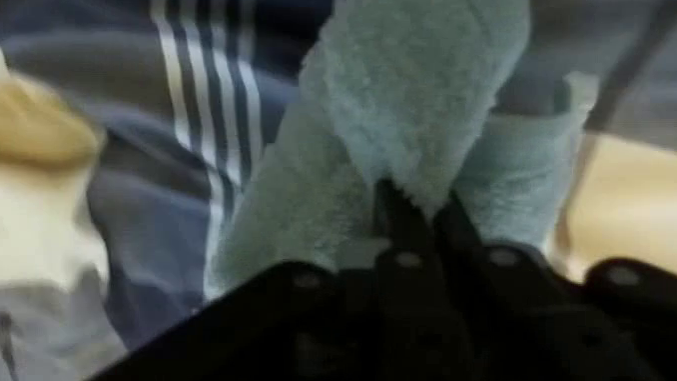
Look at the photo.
Distance between the spot at (636, 52) and the spot at (125, 2) please
(Unit: mm) Digits only. 173
Which is nearer to us in this shot, the spot at (125, 2) or the spot at (77, 178)? spot at (125, 2)
Which one is more in the foreground, the spot at (174, 236) or the spot at (223, 71)? spot at (223, 71)
Based on this photo, what's the distance between the spot at (77, 178) and the spot at (39, 42)? (Unit: mm) Digits only. 65
Work out how far the spot at (223, 71) is from the spot at (174, 236). (Unit: mm) Digits only. 90
From the camera, how far is the spot at (636, 52)? (Unit: mm) Digits only. 251
Would you say the spot at (241, 158) lies more than 520 mm from where the camera is? Reply YES or NO. NO
